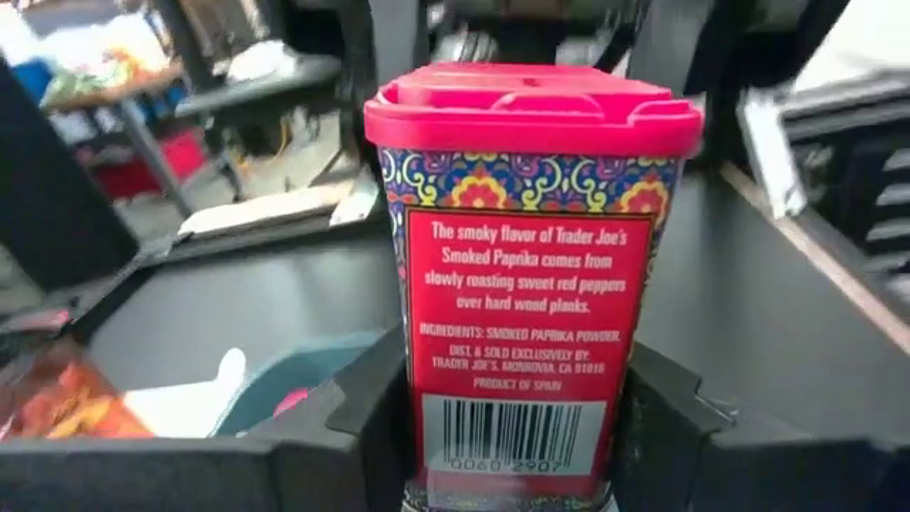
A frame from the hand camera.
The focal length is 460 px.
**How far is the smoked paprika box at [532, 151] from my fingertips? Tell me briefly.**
The smoked paprika box at [532, 151] lies roughly 6.0 centimeters from the fingertips.

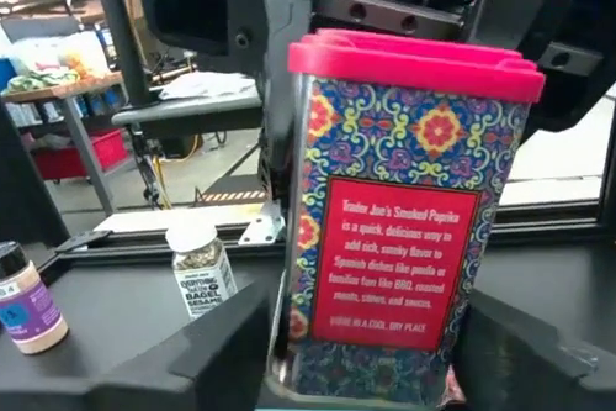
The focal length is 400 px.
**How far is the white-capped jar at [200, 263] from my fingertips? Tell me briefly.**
The white-capped jar at [200, 263] lies roughly 28.4 centimeters from the fingertips.

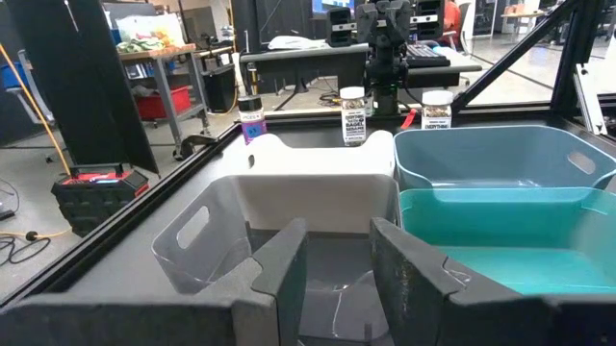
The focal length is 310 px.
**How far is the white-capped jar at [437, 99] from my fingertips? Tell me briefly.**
The white-capped jar at [437, 99] lies roughly 43.7 centimeters from the fingertips.

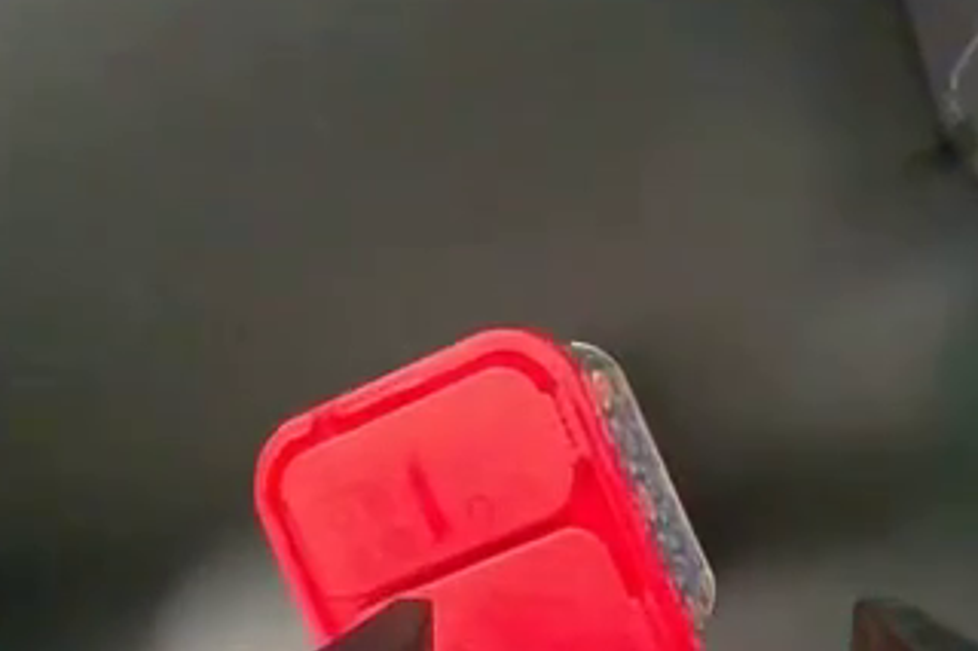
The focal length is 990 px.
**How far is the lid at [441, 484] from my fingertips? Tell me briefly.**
The lid at [441, 484] lies roughly 3.7 centimeters from the fingertips.

